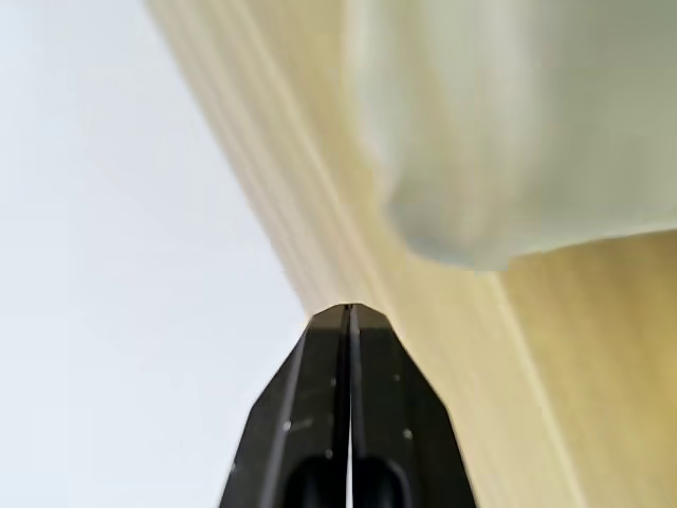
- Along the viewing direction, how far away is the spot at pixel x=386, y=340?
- 2.8 inches.
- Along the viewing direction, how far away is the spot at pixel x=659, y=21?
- 2.2 inches.
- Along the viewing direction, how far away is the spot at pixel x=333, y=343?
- 2.8 inches.
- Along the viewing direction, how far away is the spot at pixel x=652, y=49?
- 2.4 inches.
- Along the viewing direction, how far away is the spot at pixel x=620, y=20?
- 2.4 inches.
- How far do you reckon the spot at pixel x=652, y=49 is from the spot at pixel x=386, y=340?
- 3.1 inches.
